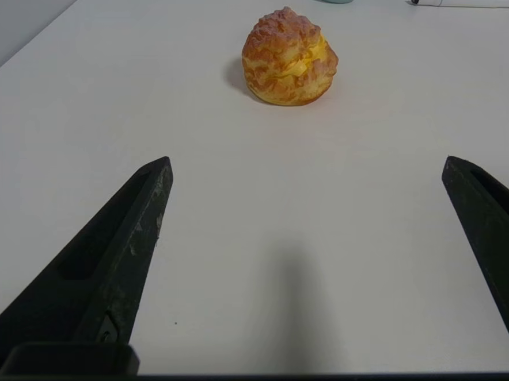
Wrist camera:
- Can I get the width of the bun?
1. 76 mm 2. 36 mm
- 1
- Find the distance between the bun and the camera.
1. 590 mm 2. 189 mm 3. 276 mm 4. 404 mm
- 3
